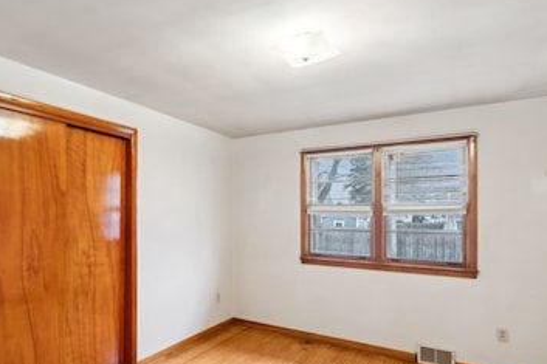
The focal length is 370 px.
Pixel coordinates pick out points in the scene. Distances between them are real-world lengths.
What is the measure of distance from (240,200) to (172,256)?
1.34 metres

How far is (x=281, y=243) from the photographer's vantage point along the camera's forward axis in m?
4.39

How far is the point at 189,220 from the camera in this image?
3.89 m

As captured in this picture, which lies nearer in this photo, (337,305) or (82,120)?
(82,120)

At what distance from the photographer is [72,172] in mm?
2653

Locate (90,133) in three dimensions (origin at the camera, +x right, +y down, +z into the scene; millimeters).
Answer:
(-1484, -376, 2871)

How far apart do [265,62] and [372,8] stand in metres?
0.76

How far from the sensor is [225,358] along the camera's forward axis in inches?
134

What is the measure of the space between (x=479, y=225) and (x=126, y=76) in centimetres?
320

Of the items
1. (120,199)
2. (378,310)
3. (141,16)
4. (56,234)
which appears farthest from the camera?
(378,310)

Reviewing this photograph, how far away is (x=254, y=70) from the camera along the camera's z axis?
104 inches

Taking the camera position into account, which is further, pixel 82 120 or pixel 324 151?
pixel 324 151

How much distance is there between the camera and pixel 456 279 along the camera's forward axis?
3581 millimetres

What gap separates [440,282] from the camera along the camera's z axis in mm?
3631

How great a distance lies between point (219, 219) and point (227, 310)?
1.16m

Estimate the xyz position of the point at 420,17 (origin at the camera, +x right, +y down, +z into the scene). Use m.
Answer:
(0.69, -0.78, 2.09)

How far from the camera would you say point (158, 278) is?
3391mm

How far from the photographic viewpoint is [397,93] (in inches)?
130

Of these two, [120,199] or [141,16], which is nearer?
[141,16]

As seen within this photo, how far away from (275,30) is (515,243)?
2.77m

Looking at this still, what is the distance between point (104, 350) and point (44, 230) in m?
1.17

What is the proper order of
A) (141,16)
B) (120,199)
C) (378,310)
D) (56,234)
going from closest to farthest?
(141,16), (56,234), (120,199), (378,310)

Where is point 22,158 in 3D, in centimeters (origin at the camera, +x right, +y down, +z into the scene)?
(-168, -15, 229)
